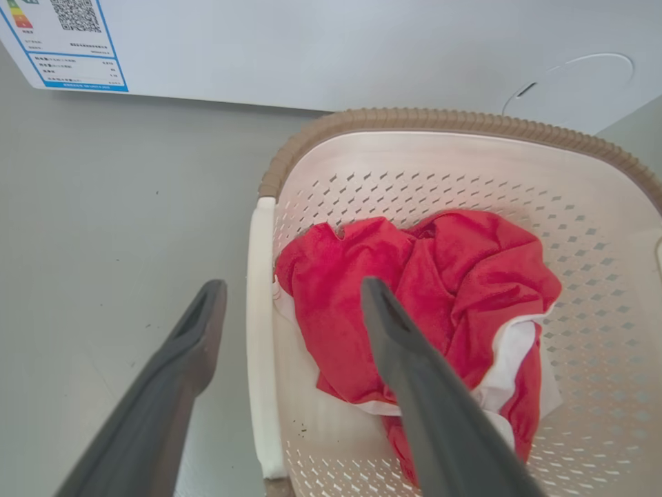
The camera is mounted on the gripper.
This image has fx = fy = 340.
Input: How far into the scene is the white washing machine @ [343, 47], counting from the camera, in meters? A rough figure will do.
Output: Its depth is about 0.31 meters.
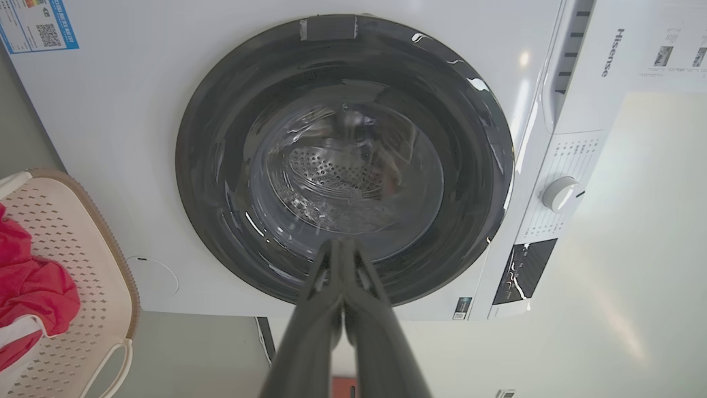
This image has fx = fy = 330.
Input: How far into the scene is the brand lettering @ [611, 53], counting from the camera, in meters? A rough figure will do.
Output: Its depth is about 0.46 meters.
